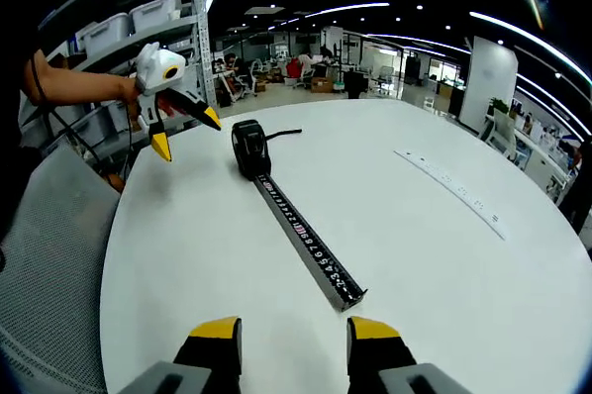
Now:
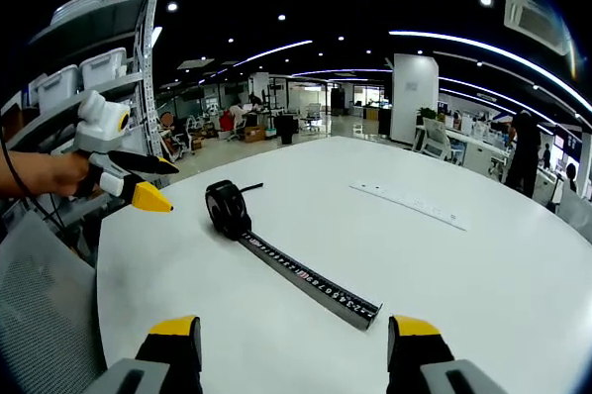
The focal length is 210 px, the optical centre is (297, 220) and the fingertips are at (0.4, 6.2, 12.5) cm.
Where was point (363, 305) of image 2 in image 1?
[348, 283]
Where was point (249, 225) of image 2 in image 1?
[269, 167]
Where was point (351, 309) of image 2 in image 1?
[333, 283]
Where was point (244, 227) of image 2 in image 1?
[262, 168]
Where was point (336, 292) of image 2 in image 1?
[325, 258]
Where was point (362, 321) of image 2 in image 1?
[339, 300]
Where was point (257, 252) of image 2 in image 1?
[266, 197]
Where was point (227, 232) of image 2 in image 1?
[244, 170]
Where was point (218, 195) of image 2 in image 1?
[239, 133]
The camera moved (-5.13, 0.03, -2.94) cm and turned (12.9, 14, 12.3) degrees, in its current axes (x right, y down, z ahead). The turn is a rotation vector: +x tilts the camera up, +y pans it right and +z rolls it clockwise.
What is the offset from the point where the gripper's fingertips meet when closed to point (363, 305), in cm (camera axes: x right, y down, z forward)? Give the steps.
Match in image 1: (348, 283)
Lens distortion: too large to triangulate
Depth by eye ≈ 20.1 cm
Right of the camera ≈ 7.0 cm
Down from the camera ≈ 9.0 cm
Offset = (right, down, depth) − fingertips = (7.0, 9.0, 20.1) − (0.4, 6.2, 12.5) = (6.6, 2.8, 7.6) cm
Between the fingers? no
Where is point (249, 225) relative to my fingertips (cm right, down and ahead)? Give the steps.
Match in image 1: (269, 167)
Lens distortion: small
Without the rotation = (269, 167) rotated by (-12.9, -14, -12.3) degrees = (209, 226)
Shift in x = 209 − 249 = -40 px
Pixels from centre = 209 − 297 = -88 px
Depth = (focal length × move right − pixels from centre × move ahead) ÷ shift = (210 × (-5.13) − (-88) × (-2.94)) ÷ (-40) = (-1077.3 − 258.72) ÷ (-40) = -1336.02 ÷ (-40) = 33.4 cm
Right of the camera = (x − centre x) × depth ÷ focal length = (249 − 297) × 33.4 ÷ 210 = -7.6 cm
Down from the camera = (y − centre y) × depth ÷ focal length = (225 − 220) × 33.4 ÷ 210 = 0.8 cm
Offset = (right, down, depth) − fingertips = (-7.6, 0.8, 33.4) − (0.4, 6.2, 12.5) = (-8.0, -5.4, 20.9) cm
Between the fingers? no
